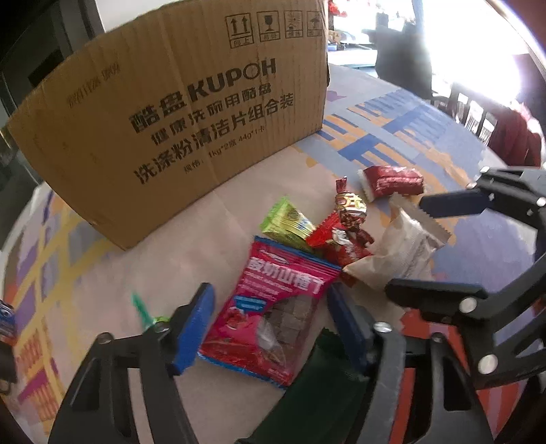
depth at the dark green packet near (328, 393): 8.3 cm.
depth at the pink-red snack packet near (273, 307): 10.2 cm.
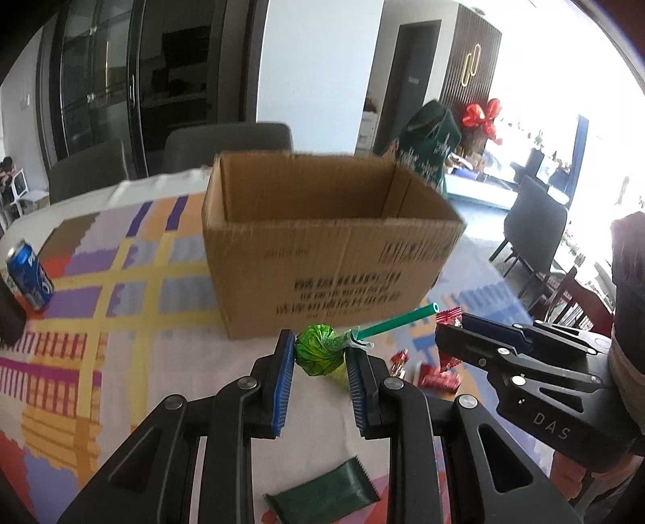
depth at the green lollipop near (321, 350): 10.6 cm.
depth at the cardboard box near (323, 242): 17.0 cm.
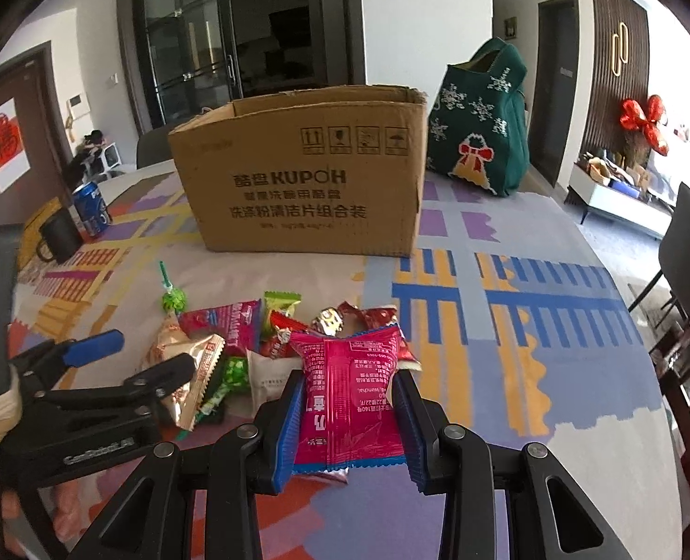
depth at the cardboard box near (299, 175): 22.0 cm.
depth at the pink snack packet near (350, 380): 10.7 cm.
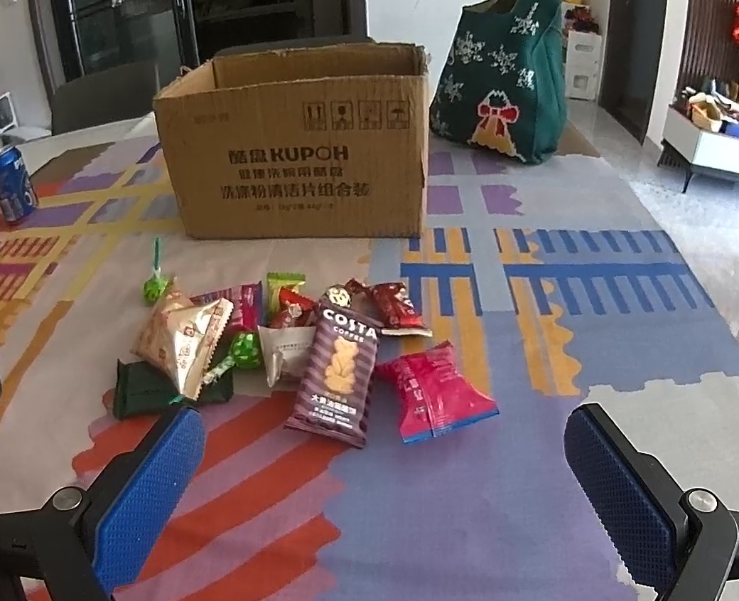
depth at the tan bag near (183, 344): 24.7 cm.
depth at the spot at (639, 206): 40.4 cm.
